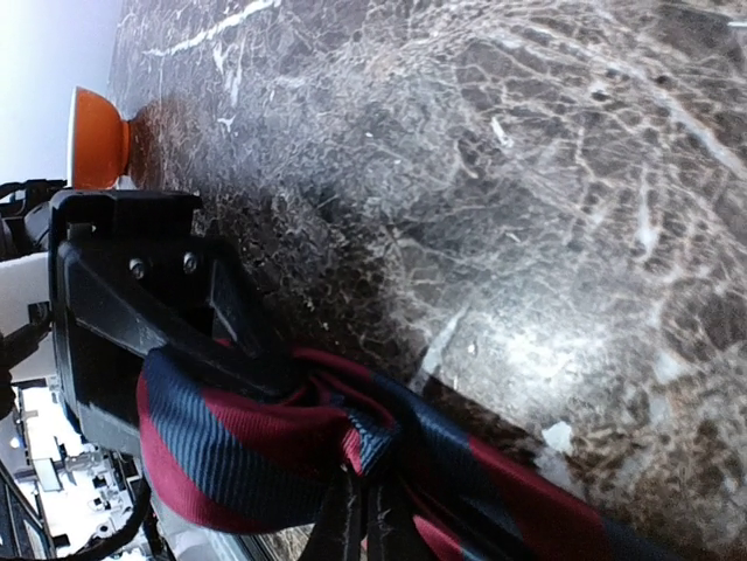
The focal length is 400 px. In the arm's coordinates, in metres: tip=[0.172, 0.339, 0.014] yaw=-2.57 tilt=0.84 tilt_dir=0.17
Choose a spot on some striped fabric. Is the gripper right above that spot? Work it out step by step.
Striped fabric: at (242, 466)
Where the gripper would land: (364, 484)
Offset right in the picture ~ -0.009 m
Offset up in the picture ~ 0.014 m
Picture right, in the arm's axes = (cos(yaw), sin(yaw)) = (cos(-2.57), sin(-2.57)) = (-0.841, -0.541)
Picture up, in the arm's axes = (-sin(yaw), cos(yaw)) = (0.541, -0.841)
Move = offset right * picture right + offset up * picture up = -0.009 * (-0.841, -0.541) + 0.014 * (0.541, -0.841) = (0.015, -0.007) m
Target = tip + move = (0.172, 0.339) + (0.015, -0.007) = (0.187, 0.332) m
Length of the move = sqrt(0.015**2 + (-0.007)**2) = 0.017 m
Lined up (within 0.02 m)? 0.017 < 0.02, so yes
